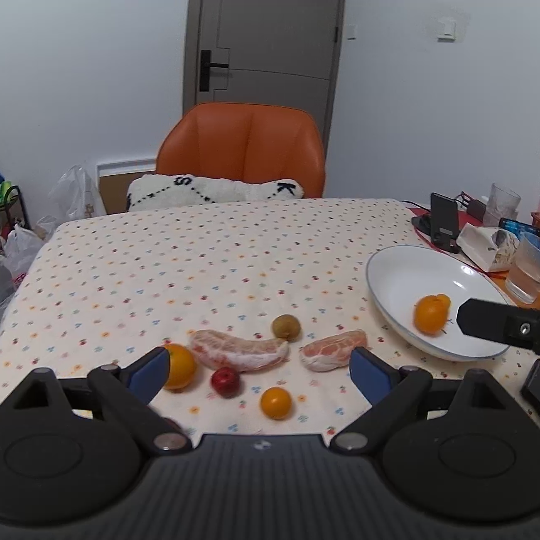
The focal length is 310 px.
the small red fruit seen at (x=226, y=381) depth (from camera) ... 23.3cm
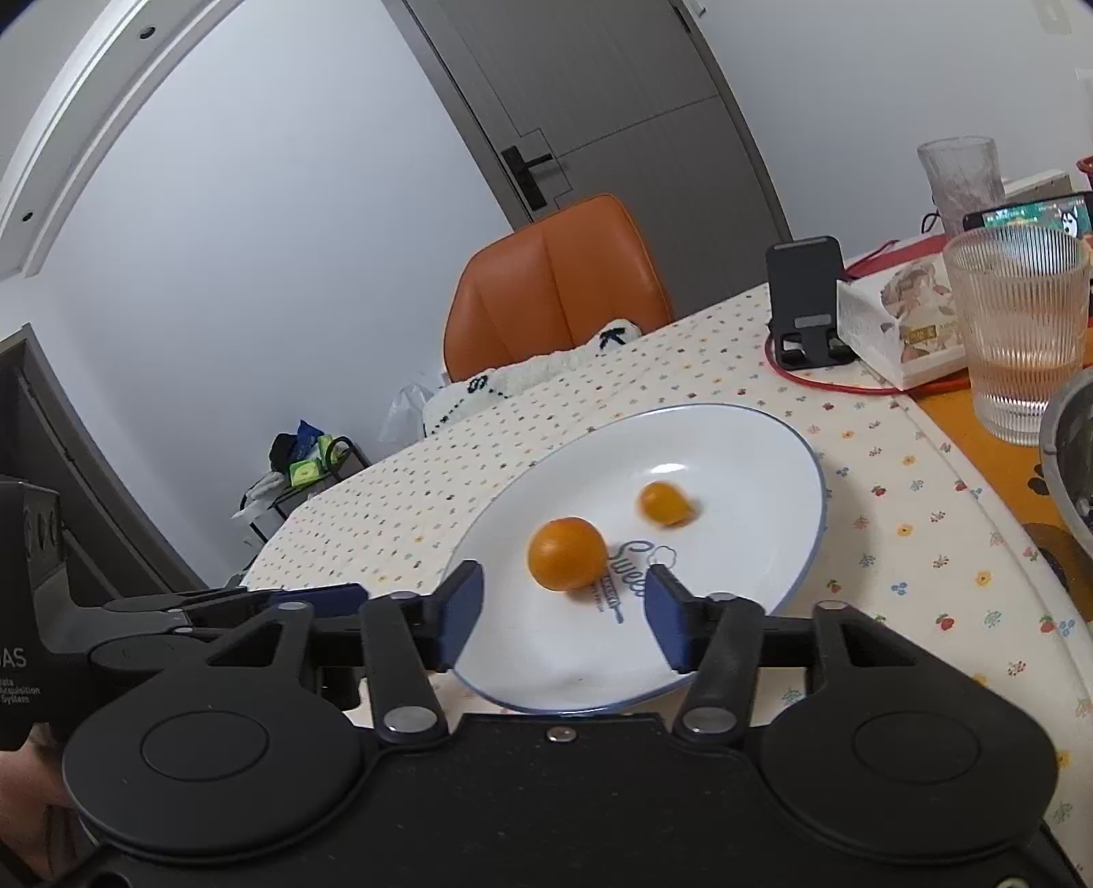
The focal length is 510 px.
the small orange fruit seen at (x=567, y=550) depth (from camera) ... 25.3cm
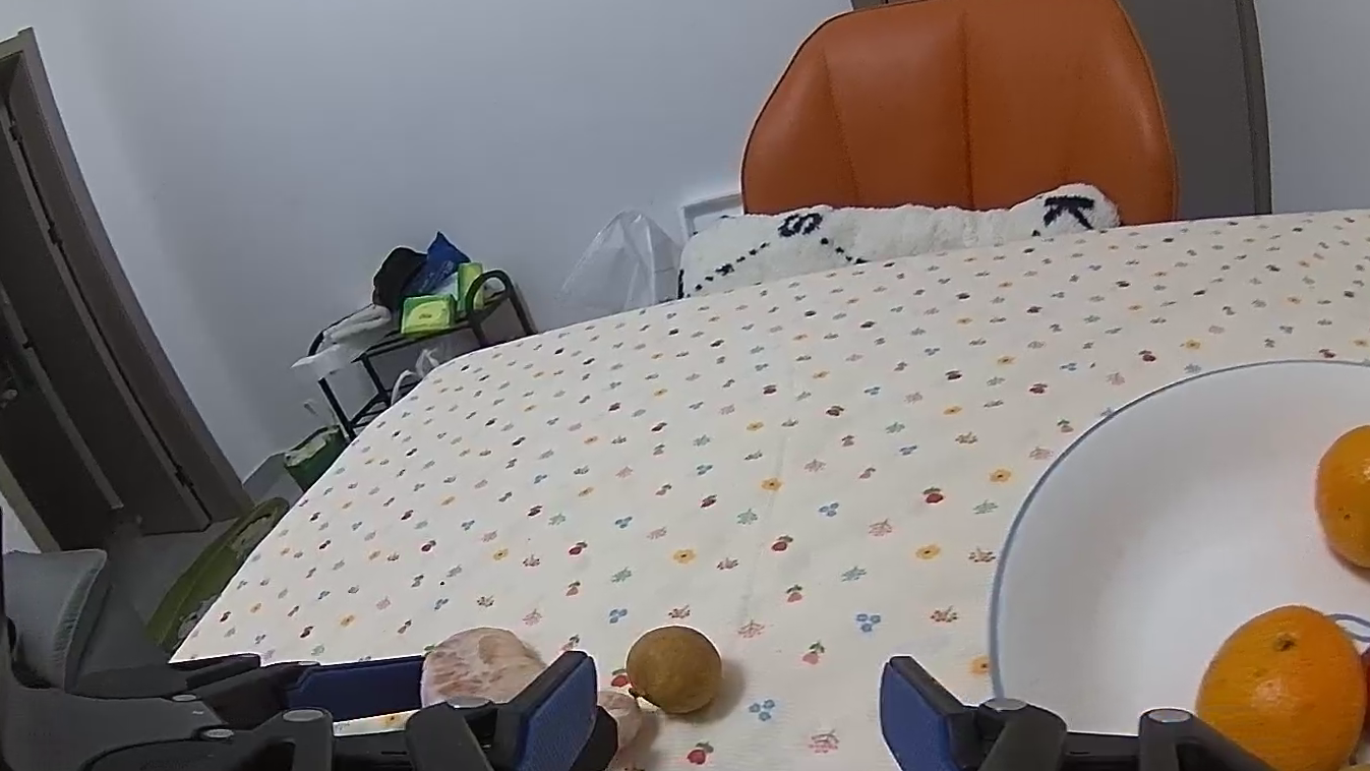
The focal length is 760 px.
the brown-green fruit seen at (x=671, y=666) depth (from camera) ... 20.7cm
